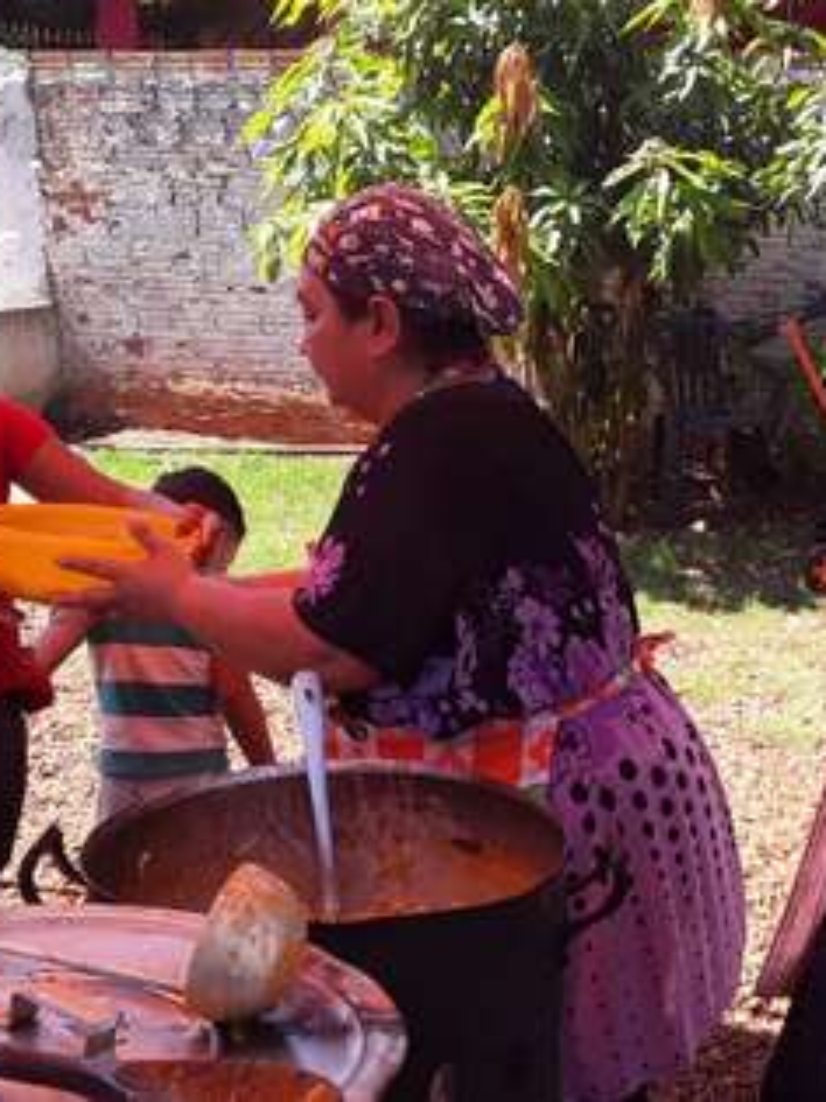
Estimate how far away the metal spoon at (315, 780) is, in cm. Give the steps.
Opposite edges: (306, 672), (336, 918)
True size across the view ≈ 29.7 cm
Size in the image = sqrt((336 - 306)^2 + (918 - 672)^2) = 248 px
Focal length ≈ 1720 px
Distance from the camera = focal length * true size / size in the image = 1720 * 29.7 / 248 = 206.0 cm
